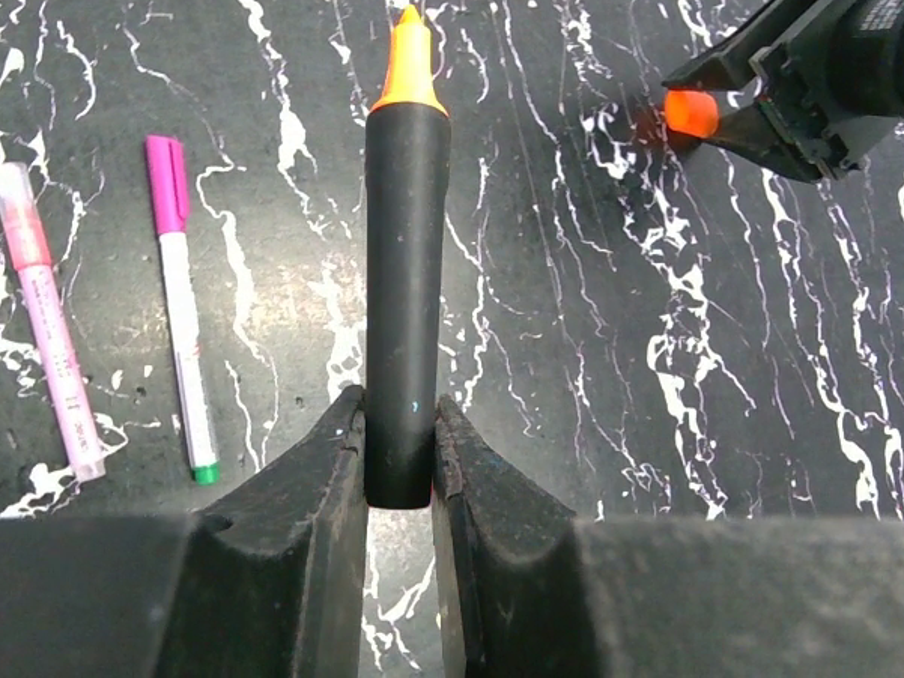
Tracing a straight line with your finger from the orange cap at (698, 125) toward the pinkish pen at (15, 200), do you move left or right?
Answer:
left
If the thick black pen at (409, 130) tows the orange cap at (698, 125) behind it, which way is the pair heading in the image, left or right?
Answer:
left
Would the pinkish pen at (15, 200) lead if the pinkish pen at (15, 200) and the orange cap at (698, 125) got reeled in toward the camera together?
Answer:
yes
A person stands opposite the camera, facing it. Is 'reach left from the pinkish pen at (15, 200)' the right advice for getting the thick black pen at (409, 130)?
Answer:
yes
If the thick black pen at (409, 130) and the orange cap at (698, 125) were towed in a line straight toward the camera, would the orange cap at (698, 125) be in front?
Answer:
no
